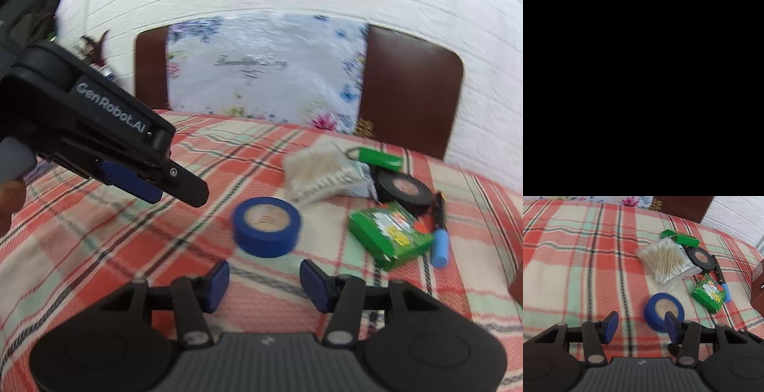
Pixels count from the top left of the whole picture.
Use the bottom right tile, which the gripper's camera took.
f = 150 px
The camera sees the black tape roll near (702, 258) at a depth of 13 in.
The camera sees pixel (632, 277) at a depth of 10 in.
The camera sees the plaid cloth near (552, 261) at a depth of 8 in.
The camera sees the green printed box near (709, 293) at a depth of 10 in.
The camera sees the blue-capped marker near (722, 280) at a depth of 12 in.
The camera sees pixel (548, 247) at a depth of 9 in.
